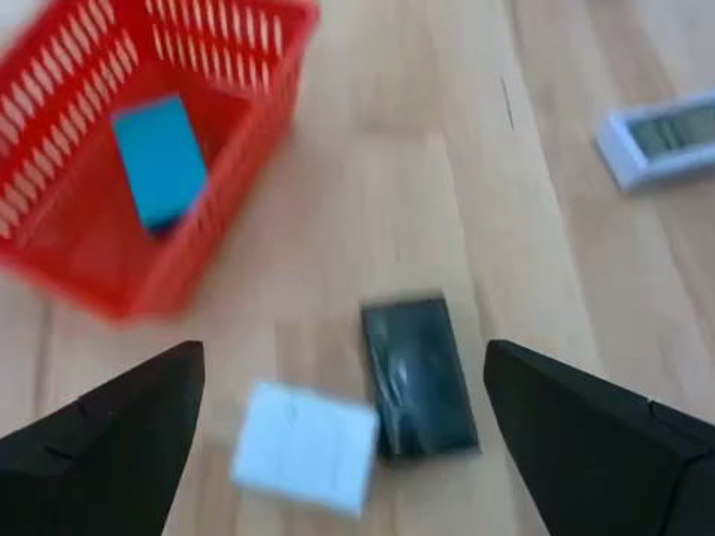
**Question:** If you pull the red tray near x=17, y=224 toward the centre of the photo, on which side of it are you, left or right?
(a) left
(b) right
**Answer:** b

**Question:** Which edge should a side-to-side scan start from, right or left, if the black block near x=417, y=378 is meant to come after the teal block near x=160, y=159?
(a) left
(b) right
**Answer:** a

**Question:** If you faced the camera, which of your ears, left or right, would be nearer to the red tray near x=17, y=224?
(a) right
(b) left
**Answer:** a

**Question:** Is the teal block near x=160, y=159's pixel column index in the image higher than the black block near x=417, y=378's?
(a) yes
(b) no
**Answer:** b

